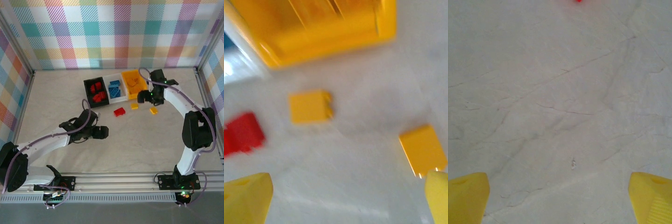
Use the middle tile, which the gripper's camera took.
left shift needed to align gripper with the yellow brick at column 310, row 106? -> Yes
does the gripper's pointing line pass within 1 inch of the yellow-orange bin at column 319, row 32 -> No
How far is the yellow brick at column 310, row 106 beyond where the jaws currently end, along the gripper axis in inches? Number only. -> 3.9
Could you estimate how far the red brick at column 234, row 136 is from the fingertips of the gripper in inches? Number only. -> 6.7
